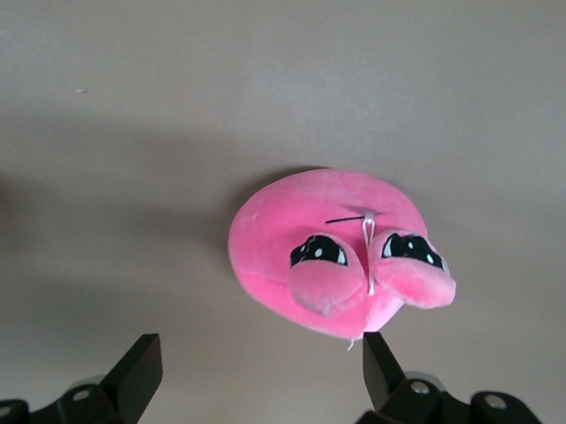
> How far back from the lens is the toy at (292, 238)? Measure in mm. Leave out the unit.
261
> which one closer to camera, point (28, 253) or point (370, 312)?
point (370, 312)
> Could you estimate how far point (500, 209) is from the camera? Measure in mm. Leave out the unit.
402
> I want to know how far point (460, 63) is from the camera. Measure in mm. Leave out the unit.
354
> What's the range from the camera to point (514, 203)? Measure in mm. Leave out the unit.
401
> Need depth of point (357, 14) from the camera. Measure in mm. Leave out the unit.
335
